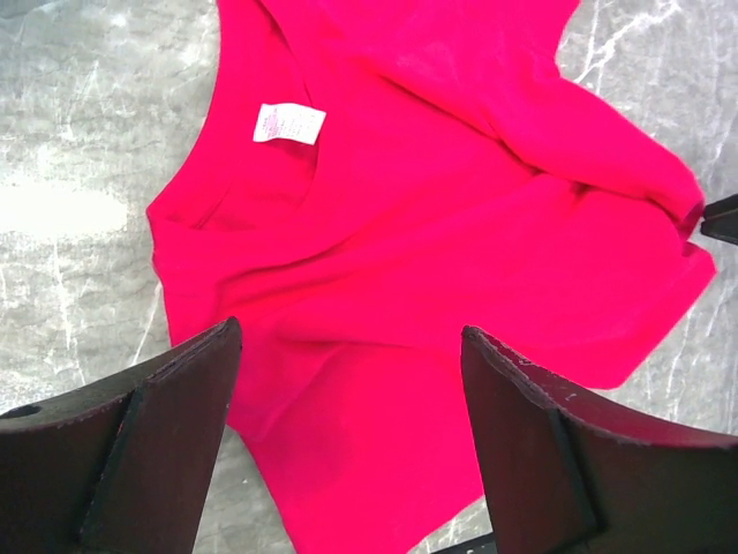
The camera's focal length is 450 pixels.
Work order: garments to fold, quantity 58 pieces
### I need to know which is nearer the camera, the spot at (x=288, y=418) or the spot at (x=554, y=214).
spot at (x=288, y=418)

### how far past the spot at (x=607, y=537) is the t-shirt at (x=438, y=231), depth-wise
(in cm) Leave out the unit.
26.4

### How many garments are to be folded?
The work order lists 58 pieces to fold.

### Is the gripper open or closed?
It is open.

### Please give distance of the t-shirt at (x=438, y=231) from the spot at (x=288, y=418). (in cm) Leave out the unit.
16.4

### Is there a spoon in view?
No, there is no spoon in view.

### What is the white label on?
The white label is on the bright pinkish-red fabric.

